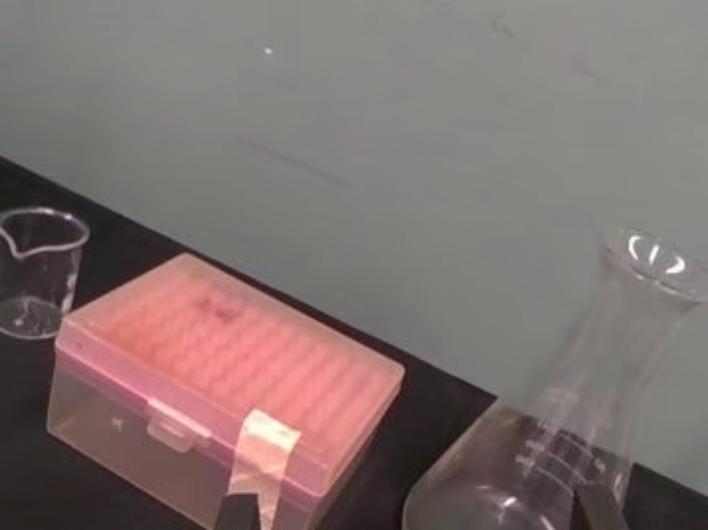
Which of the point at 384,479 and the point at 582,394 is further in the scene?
the point at 384,479

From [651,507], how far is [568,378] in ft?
0.528

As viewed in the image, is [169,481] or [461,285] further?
[461,285]

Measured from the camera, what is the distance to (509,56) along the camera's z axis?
625 millimetres

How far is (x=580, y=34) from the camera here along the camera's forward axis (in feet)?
1.970

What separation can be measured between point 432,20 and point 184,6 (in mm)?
234

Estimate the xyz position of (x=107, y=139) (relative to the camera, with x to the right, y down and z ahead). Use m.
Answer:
(-0.249, -0.127, 0.788)

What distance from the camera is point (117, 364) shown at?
0.937 feet

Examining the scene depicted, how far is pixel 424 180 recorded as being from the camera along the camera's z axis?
0.688 meters

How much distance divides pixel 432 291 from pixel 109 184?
35.1cm

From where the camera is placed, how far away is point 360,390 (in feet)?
1.031

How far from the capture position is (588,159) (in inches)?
24.84

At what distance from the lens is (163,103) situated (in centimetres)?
75.2

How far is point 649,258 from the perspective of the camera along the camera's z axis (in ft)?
0.901

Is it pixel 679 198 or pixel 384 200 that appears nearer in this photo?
pixel 679 198

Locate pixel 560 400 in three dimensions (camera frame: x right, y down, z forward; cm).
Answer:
(7.4, 4.8, 27.9)

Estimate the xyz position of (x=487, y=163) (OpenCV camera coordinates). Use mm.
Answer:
(114, -87, 661)

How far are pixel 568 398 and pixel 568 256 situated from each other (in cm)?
40.4

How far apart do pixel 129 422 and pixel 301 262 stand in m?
0.473

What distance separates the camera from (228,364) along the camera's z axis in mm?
304

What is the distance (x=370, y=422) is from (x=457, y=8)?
1.409 ft

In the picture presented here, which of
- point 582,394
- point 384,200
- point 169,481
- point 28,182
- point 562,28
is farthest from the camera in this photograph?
point 384,200

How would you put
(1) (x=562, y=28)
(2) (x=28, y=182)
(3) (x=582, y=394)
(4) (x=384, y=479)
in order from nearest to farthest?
(3) (x=582, y=394) < (4) (x=384, y=479) < (2) (x=28, y=182) < (1) (x=562, y=28)
